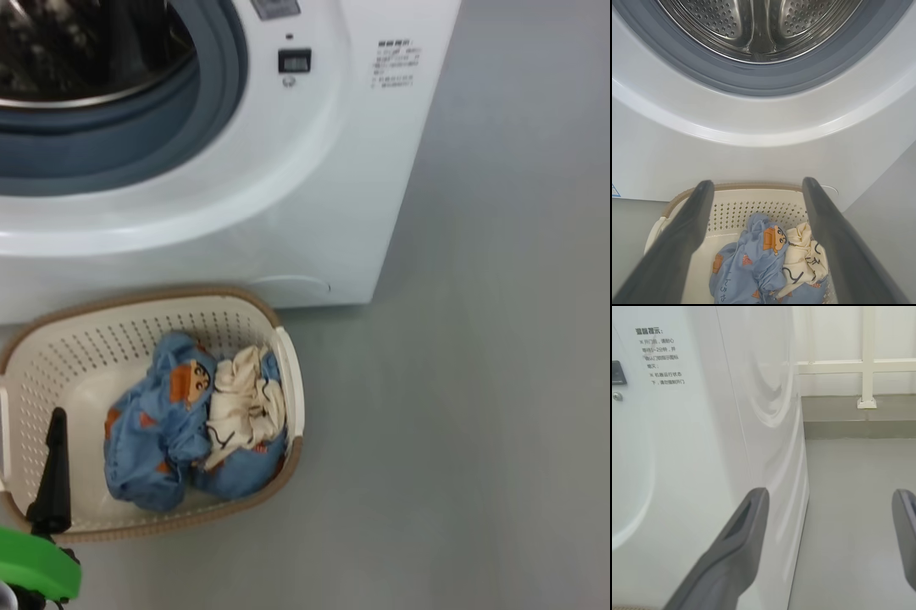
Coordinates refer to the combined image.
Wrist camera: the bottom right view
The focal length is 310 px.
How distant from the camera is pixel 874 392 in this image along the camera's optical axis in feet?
4.149

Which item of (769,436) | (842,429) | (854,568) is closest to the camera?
(769,436)

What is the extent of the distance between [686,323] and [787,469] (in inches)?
13.60

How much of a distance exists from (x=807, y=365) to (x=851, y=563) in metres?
0.777

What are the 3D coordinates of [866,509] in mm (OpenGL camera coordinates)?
(263, -134, -776)

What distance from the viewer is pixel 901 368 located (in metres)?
1.079

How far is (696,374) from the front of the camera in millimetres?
277

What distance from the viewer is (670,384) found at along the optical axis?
0.286m

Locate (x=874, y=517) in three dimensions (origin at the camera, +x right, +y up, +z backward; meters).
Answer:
(0.273, -0.150, -0.746)

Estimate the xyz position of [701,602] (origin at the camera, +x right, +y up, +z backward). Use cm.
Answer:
(-1.3, -3.1, -6.8)

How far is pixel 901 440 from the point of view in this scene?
1.048 metres

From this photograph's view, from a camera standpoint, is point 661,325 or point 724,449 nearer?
point 661,325

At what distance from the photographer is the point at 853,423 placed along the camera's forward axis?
1.089 metres

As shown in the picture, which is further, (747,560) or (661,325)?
(661,325)

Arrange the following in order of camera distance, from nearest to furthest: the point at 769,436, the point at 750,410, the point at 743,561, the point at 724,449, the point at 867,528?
the point at 743,561 → the point at 724,449 → the point at 750,410 → the point at 769,436 → the point at 867,528

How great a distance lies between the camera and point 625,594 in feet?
1.554

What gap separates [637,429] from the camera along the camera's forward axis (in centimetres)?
34.1

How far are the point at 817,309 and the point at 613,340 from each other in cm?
97.1

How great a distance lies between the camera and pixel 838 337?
1.135 metres

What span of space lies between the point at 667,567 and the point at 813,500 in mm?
494

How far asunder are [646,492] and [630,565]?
13.1 centimetres

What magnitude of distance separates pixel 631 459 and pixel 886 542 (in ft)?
1.797

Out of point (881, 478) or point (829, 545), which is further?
point (881, 478)
